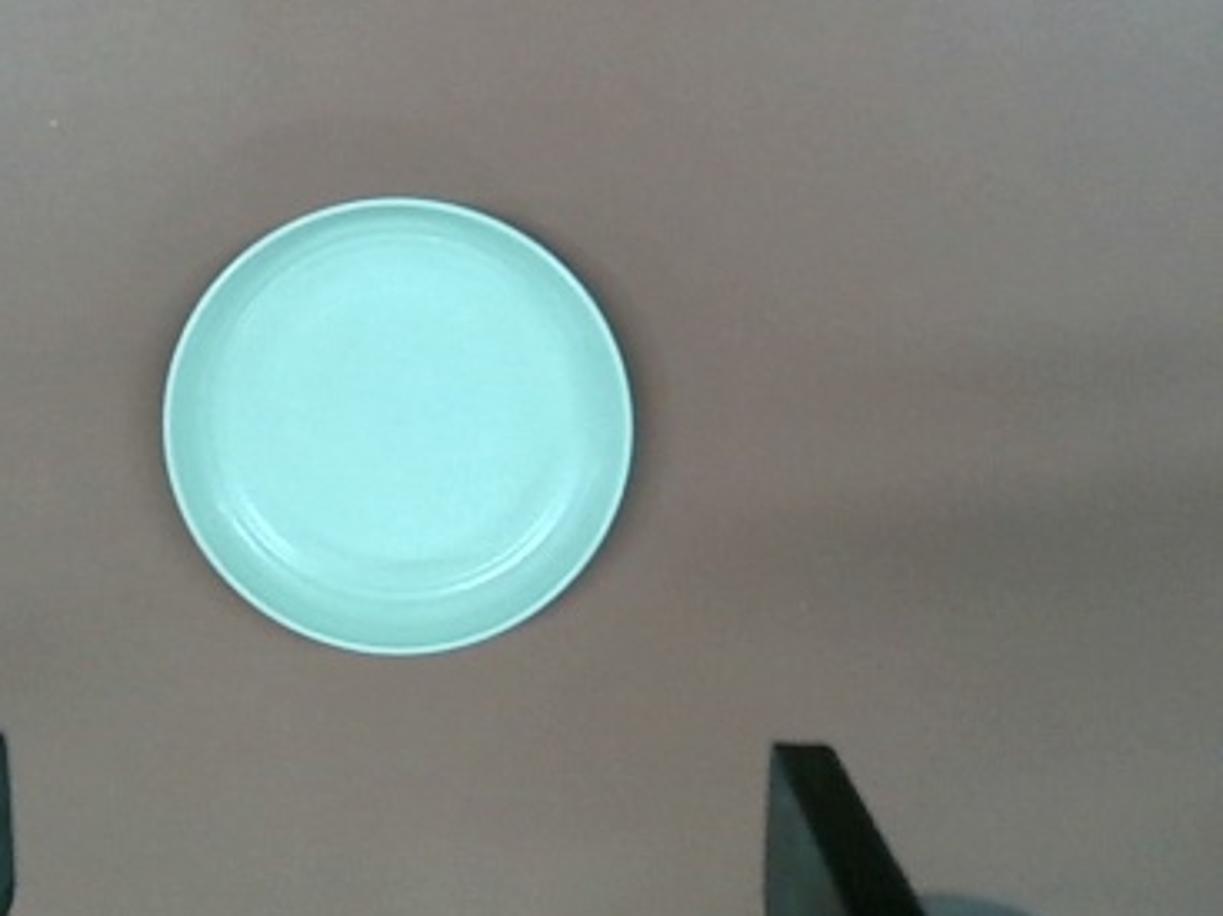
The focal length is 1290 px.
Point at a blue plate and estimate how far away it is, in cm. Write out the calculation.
Position in the image: (398, 398)
Opposite edges: (164, 426), (631, 426)
Span in the image = 631 - 164 = 467 px
True span ≈ 19.9 cm
Depth = focal length × true span / span in the image = 1290 × 19.9 / 467 = 55.0 cm
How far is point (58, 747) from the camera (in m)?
0.60
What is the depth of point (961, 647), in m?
0.58
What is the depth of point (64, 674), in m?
0.59
